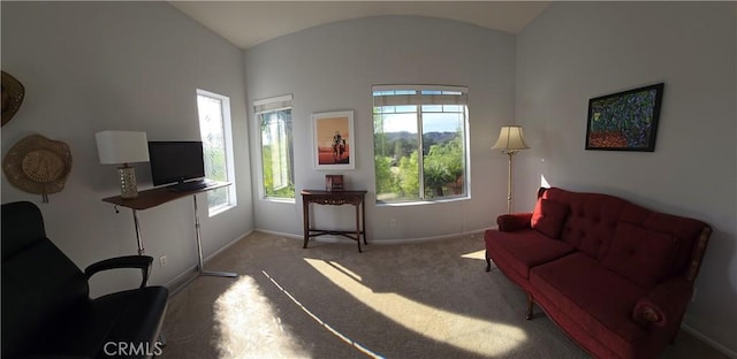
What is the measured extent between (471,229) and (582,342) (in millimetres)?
2251

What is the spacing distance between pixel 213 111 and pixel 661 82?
4455 mm

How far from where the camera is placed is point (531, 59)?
3344 millimetres

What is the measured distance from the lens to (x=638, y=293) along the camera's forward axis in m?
1.58

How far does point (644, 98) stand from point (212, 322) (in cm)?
373

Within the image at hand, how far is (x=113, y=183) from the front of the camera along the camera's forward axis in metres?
2.15

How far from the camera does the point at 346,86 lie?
3455mm

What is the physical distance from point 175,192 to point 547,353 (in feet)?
9.80

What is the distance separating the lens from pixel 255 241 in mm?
3721

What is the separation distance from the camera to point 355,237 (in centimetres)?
353

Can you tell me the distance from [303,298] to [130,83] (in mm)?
2392

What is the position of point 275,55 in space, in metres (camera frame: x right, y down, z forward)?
(-1.29, -1.72, 3.66)

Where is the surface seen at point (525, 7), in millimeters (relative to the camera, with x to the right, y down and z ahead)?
(1802, -1973, 3025)

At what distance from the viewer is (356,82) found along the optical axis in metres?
3.43

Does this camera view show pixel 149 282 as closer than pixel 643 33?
No

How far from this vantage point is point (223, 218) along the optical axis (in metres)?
3.46

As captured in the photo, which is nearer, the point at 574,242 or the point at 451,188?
the point at 574,242

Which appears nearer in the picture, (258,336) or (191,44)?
(258,336)

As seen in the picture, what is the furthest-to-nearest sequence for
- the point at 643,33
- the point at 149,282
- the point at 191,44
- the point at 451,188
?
the point at 451,188 → the point at 191,44 → the point at 149,282 → the point at 643,33

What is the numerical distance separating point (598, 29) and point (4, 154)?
4468 mm

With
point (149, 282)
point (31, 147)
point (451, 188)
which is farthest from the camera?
point (451, 188)

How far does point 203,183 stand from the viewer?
2.64m

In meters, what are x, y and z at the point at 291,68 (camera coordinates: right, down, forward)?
(-1.05, -1.52, 3.61)
